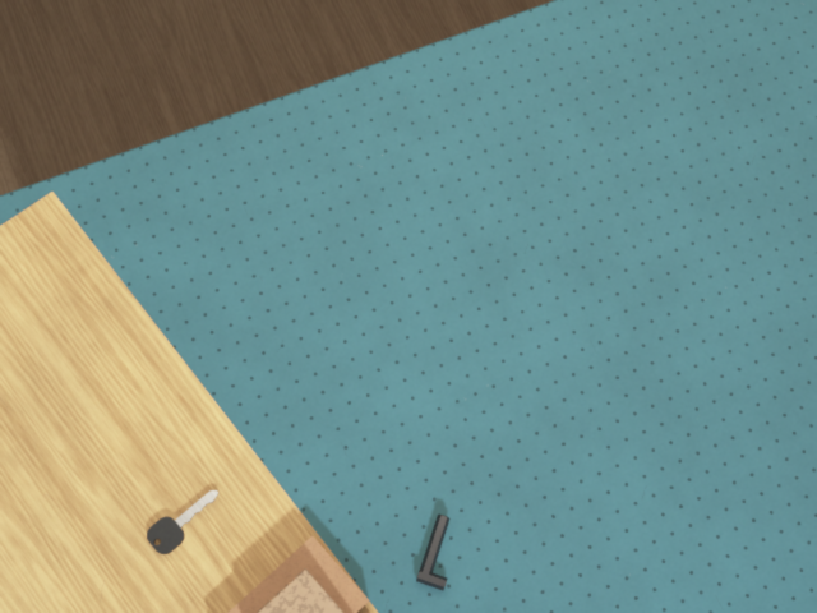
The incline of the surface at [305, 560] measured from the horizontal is 0 degrees.
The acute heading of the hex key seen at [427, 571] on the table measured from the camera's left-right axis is 71 degrees.
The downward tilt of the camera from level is 72 degrees.
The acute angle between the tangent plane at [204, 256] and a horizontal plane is 0 degrees.
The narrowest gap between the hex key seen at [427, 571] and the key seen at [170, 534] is 13 cm.
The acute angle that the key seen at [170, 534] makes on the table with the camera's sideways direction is 42 degrees.
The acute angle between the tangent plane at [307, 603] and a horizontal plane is 8 degrees.
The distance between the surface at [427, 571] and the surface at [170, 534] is 15 cm.
